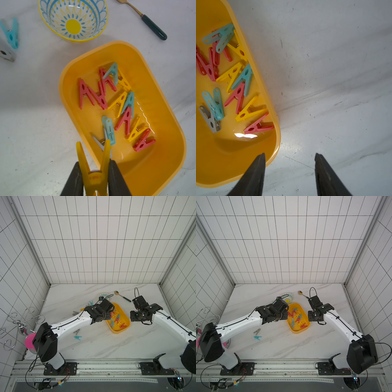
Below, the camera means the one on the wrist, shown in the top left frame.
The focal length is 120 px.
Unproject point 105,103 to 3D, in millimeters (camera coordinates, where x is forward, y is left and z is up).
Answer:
(241, -15, -12)

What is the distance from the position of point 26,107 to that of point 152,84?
23.6 cm

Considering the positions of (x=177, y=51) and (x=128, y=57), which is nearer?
(x=128, y=57)

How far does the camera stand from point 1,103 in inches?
7.67

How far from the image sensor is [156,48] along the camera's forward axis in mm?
308

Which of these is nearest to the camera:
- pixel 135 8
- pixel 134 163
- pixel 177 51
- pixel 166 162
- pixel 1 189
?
pixel 1 189

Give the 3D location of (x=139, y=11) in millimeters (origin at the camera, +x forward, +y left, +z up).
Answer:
(299, -102, 203)

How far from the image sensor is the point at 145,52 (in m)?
0.297

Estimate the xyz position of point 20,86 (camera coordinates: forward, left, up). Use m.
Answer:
(0.207, 0.144, 0.020)

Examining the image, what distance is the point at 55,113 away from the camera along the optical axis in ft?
0.723

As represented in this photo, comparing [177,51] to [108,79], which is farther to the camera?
[177,51]

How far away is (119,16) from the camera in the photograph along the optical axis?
286 millimetres

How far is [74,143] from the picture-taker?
224 mm

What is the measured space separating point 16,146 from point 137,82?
25.6 cm

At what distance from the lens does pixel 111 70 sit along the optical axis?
0.245 m

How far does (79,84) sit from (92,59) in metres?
0.053

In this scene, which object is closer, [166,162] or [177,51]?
[166,162]

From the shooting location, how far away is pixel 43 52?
8.89 inches

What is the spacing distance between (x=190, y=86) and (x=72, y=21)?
0.335 meters

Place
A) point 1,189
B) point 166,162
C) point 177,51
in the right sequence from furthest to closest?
point 177,51 > point 166,162 > point 1,189

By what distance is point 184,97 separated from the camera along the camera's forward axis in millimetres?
316

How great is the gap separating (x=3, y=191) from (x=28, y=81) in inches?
7.02

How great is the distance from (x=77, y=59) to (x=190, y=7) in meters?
0.405
